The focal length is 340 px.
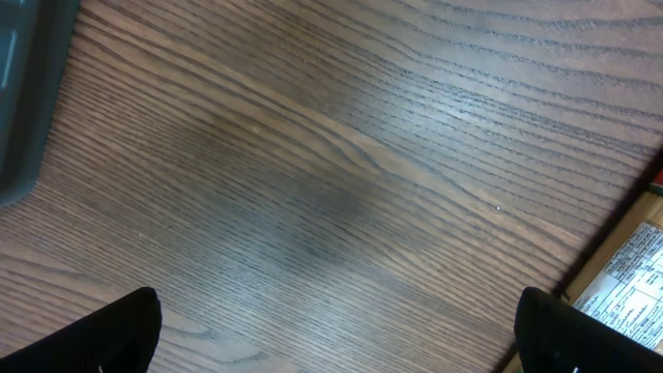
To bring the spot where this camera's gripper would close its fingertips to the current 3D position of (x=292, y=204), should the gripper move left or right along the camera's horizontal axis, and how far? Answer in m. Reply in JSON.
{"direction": "left", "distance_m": 0.023}

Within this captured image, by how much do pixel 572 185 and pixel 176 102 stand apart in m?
0.231

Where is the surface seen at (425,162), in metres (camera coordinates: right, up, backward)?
(0.053, 0.014, -0.192)

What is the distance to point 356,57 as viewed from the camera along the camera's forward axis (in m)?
0.180

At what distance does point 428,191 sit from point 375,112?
55mm

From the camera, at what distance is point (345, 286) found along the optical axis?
21.4 cm

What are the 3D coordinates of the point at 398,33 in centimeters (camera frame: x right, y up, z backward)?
(3.4, 8.1, -17.6)

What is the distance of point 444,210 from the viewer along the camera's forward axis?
0.653 ft

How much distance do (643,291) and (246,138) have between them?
0.755ft

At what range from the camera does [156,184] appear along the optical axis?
0.201 meters

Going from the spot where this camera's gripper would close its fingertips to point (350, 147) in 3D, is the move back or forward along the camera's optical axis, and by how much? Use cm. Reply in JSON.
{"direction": "forward", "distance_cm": 9.6}

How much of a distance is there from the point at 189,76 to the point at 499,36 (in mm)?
168

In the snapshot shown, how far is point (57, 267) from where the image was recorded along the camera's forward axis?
218 millimetres

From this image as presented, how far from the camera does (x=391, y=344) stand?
0.223 meters

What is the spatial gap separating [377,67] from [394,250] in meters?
0.107

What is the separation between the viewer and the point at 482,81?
0.181m

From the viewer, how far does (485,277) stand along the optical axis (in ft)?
0.685

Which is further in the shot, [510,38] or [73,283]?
[73,283]

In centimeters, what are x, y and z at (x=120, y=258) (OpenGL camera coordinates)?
(-13.6, -4.6, -21.4)

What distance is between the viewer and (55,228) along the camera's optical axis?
210mm

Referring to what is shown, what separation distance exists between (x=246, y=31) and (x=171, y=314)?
185 mm

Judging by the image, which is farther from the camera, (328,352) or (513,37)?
(328,352)

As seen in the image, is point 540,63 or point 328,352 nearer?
point 540,63

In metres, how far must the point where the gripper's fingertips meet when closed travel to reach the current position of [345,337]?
0.144

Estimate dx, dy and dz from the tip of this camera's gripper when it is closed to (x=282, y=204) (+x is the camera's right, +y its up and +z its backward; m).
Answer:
(-0.029, 0.023, -0.106)
